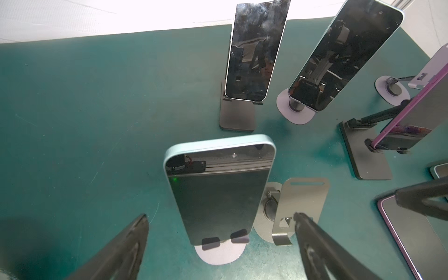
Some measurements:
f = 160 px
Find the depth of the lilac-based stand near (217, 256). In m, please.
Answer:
0.229 meters
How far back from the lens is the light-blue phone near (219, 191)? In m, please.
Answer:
0.118 meters
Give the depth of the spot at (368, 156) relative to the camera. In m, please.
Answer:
0.307 meters
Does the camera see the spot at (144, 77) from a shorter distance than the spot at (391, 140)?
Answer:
no
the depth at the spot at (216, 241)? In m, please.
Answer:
0.183 meters
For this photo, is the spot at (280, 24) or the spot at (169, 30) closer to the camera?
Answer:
the spot at (280, 24)
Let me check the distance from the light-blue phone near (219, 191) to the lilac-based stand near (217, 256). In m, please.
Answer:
0.168 meters
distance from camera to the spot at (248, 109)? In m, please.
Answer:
0.323 meters
